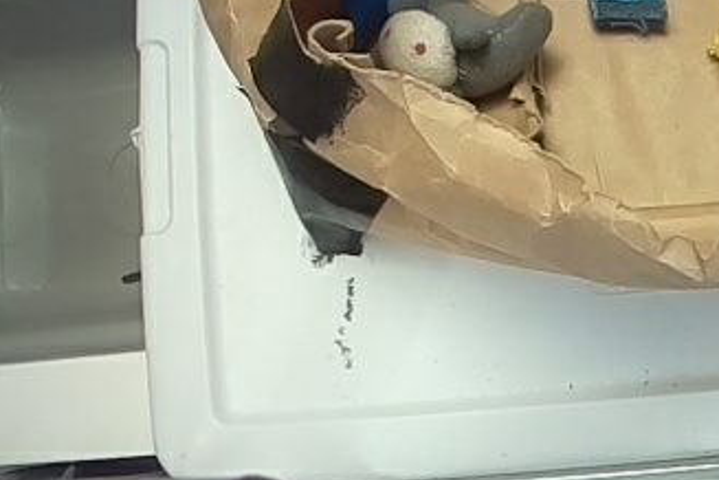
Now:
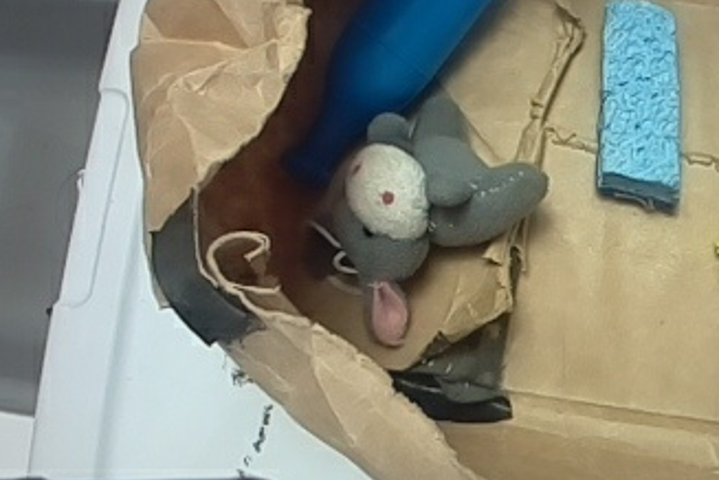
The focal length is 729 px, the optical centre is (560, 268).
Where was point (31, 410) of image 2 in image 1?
[141, 341]
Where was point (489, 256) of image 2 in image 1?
[514, 96]
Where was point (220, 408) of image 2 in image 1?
[308, 291]
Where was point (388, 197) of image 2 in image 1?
[420, 47]
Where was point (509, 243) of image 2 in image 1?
[529, 83]
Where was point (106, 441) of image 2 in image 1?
[214, 343]
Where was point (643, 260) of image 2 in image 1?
[648, 77]
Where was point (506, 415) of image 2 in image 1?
hidden
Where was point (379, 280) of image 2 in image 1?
hidden
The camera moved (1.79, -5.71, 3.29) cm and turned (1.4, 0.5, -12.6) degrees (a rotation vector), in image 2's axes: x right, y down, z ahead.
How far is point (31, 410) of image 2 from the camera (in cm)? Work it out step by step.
Same point in image 1: (141, 341)
Lens distortion: too large to triangulate
Depth: about 28.0 cm
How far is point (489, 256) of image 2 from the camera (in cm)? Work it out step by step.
Same point in image 1: (514, 96)
Lens distortion: small
Corrected for the turn = (514, 96) rotated by (-1.4, -0.5, 12.6) degrees = (544, 108)
Disparity in y = 108 - 256 = -148 px
Pixels from centre = 108 - 268 = -160 px
Depth = (focal length * move down - pixels from centre * move ahead) / disparity = (729 * (-5.71) - (-160) * 3.29) / (-148) = (-4162.59 - (-526.4)) / (-148) = -3636.19 / (-148) = 24.6 cm
